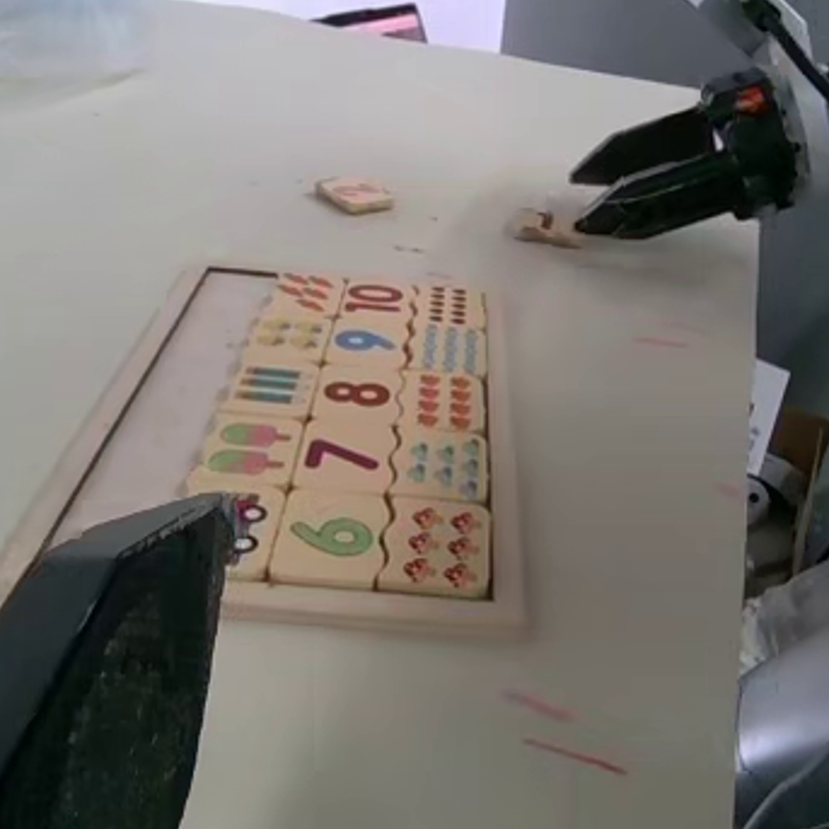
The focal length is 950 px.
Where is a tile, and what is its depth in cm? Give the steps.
Position in the image: (332, 530)
Opposite edges: (279, 535), (380, 543)
Size in pixels = sqrt((380 - 279)^2 + (543 - 535)^2) = 101 px
True size: about 2.6 cm
Depth = focal length * true size / size in pixels = 950 * 2.6 / 101 = 24.5 cm
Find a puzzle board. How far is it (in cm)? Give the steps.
Position in the image: (337, 399)
Opposite edges: (80, 430), (514, 463)
Size in pixels = sqrt((514 - 80)^2 + (463 - 430)^2) = 435 px
True size: about 12.8 cm
Depth = focal length * true size / size in pixels = 950 * 12.8 / 435 = 28.0 cm
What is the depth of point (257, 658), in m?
0.214
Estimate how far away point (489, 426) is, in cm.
30.7
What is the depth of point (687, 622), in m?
0.243
